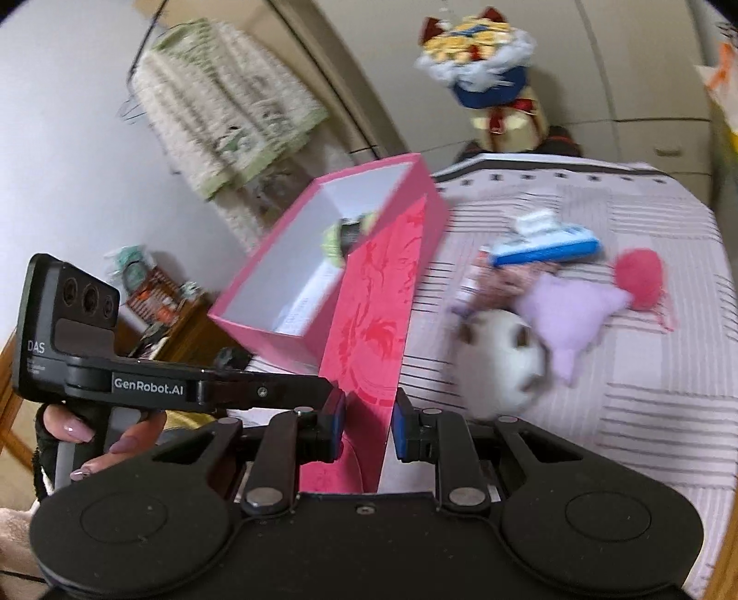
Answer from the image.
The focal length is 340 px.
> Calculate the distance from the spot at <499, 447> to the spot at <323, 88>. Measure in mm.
Around 1366 mm.
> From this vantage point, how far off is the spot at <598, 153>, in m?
Close to 0.774 m.
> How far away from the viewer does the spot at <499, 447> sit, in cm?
I'd say 8.3 cm.
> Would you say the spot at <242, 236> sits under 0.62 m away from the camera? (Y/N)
N
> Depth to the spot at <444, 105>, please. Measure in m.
The depth is 0.890 m.
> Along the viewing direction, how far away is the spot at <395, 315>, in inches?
Close to 5.8 in.
